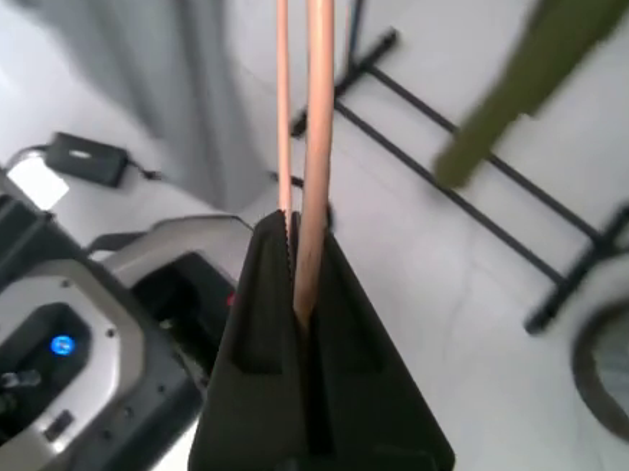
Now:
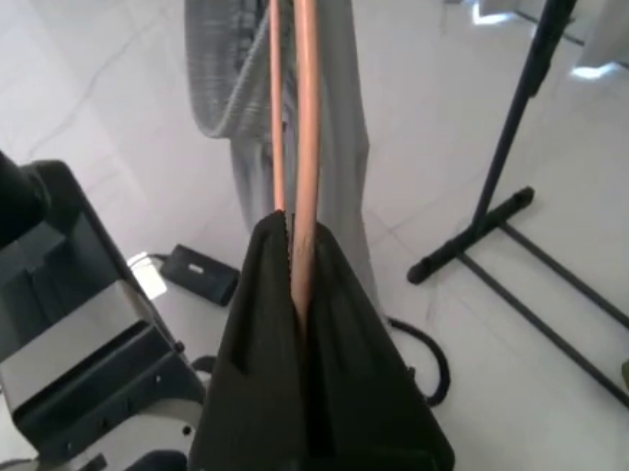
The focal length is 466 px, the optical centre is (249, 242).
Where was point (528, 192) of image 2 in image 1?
[392, 33]
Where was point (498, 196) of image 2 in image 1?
[364, 38]
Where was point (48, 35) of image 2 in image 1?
out of view
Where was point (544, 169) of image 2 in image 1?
[408, 11]
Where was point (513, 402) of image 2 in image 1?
[386, 229]
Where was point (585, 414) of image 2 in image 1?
[442, 228]
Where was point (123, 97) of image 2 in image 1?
out of view
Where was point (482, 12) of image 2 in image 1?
out of view
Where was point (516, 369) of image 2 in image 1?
[387, 201]
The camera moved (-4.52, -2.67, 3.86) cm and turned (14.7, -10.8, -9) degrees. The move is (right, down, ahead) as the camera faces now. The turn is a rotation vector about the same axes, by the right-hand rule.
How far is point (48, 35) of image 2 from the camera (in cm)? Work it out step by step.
In image 1: out of view, so can't triangulate
Depth ≈ 200.0 cm
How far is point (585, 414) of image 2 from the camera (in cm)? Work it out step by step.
In image 1: (442, 228)
Lens distortion: too large to triangulate
Depth ≈ 92.3 cm
